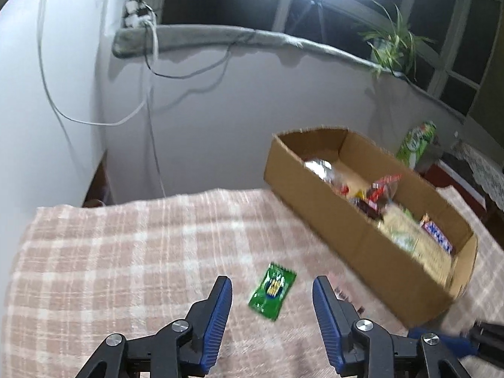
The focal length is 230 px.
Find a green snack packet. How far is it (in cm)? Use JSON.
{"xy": [273, 292], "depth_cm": 18.0}
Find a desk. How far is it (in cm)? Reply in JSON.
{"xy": [127, 258], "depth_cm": 17.3}
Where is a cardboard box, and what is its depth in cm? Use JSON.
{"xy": [389, 258], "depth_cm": 17.7}
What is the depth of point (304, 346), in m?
0.158
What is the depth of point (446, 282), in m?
0.180
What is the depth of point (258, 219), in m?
0.242
